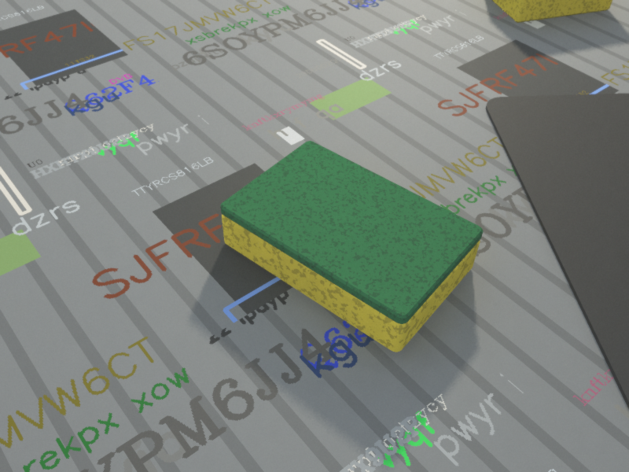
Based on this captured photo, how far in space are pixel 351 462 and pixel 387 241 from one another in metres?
0.102

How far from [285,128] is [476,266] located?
155mm

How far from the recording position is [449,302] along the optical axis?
31.2 centimetres

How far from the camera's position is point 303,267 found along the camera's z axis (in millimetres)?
298

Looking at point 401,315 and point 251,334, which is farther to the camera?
point 251,334

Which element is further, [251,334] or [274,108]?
[274,108]

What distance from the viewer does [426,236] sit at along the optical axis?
30.4cm

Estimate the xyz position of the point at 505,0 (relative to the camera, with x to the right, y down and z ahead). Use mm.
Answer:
(157, -194, 524)

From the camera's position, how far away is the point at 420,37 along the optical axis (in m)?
0.498

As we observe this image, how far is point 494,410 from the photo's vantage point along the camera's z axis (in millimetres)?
271

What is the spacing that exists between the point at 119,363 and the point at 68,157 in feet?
0.514

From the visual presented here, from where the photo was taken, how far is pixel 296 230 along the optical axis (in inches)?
11.99

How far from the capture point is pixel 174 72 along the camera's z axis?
1.487ft

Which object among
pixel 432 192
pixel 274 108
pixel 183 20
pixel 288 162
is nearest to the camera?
pixel 288 162

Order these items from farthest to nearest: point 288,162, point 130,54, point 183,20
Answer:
point 183,20
point 130,54
point 288,162

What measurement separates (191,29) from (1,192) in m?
0.210

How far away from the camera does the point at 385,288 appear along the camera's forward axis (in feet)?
0.920

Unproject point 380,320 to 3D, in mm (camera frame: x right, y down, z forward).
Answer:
(29, 37, 280)

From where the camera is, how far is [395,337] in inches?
11.05

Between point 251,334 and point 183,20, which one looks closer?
point 251,334

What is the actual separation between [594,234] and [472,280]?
7.8 centimetres

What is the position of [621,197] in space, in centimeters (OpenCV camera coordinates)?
(17.6, -2.2, 36.6)

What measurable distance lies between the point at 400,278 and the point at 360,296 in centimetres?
2.0
